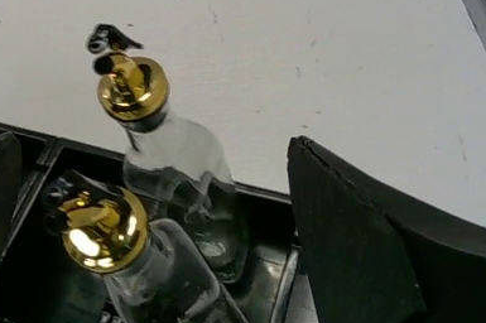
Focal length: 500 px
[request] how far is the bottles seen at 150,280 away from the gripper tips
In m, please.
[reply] 0.112
